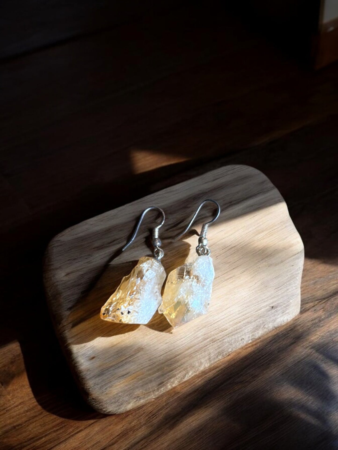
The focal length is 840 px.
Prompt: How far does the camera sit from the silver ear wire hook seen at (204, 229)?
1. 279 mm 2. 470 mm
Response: 1. 279 mm

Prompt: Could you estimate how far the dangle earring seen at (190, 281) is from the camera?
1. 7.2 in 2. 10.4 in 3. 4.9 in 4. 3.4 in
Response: 2. 10.4 in

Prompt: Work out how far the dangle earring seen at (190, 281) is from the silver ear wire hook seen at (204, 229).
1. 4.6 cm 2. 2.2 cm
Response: 2. 2.2 cm

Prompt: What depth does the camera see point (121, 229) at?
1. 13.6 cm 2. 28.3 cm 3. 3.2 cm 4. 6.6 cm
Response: 2. 28.3 cm

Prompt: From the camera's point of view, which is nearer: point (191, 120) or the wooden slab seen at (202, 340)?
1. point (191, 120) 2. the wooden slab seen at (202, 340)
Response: 2. the wooden slab seen at (202, 340)

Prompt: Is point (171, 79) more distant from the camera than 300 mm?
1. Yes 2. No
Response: 1. Yes

